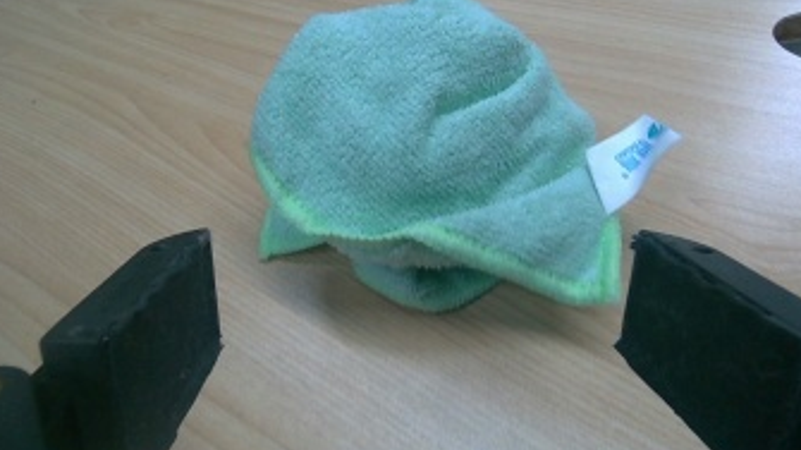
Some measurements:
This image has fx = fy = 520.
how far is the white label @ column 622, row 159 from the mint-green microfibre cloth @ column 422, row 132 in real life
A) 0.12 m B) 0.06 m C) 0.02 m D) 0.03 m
B
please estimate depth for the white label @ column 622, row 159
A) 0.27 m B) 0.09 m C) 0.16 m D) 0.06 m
C
